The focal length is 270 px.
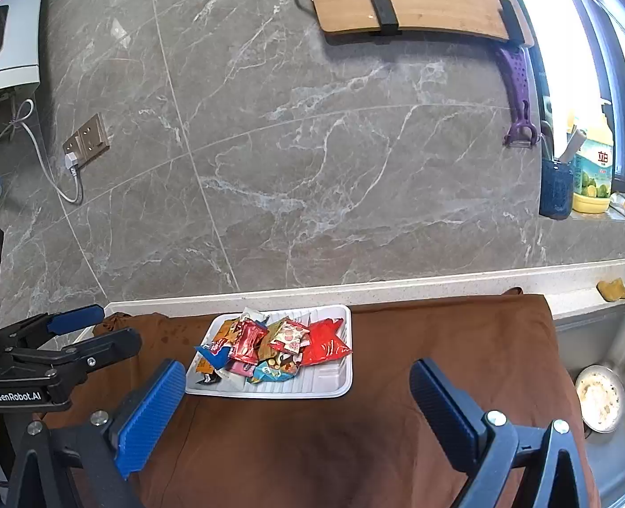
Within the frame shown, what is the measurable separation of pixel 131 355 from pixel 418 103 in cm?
45.4

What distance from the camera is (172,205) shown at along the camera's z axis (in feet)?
1.564

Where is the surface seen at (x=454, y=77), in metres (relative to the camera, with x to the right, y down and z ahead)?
(0.220, -0.274, 0.311)

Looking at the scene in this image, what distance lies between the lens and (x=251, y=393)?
37.7cm

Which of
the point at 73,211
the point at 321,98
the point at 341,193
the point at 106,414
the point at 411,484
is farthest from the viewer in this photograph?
the point at 73,211

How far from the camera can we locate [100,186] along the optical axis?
46.7 centimetres

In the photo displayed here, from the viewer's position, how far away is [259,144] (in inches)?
16.08

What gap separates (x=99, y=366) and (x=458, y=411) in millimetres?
180

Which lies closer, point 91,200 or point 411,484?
point 411,484

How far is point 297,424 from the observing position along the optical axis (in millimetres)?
330

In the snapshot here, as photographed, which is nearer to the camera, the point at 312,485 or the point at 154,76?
the point at 312,485

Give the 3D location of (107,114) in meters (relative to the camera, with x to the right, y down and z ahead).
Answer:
(-0.407, -0.302, 0.387)

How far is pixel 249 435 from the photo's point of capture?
1.055ft

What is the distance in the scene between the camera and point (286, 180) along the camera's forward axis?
43.5cm

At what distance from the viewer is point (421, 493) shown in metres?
0.206

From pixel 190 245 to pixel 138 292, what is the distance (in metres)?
0.253

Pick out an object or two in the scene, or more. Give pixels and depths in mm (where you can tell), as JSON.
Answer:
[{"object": "steel sink", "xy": [602, 349]}, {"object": "cloth", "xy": [429, 338], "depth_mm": 422}, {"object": "yellow sponge", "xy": [612, 289]}, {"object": "cutting board", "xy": [411, 5]}, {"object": "bowl", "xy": [600, 398]}, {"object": "red packet", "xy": [324, 343], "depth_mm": 410}]

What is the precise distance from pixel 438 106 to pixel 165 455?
0.679 meters
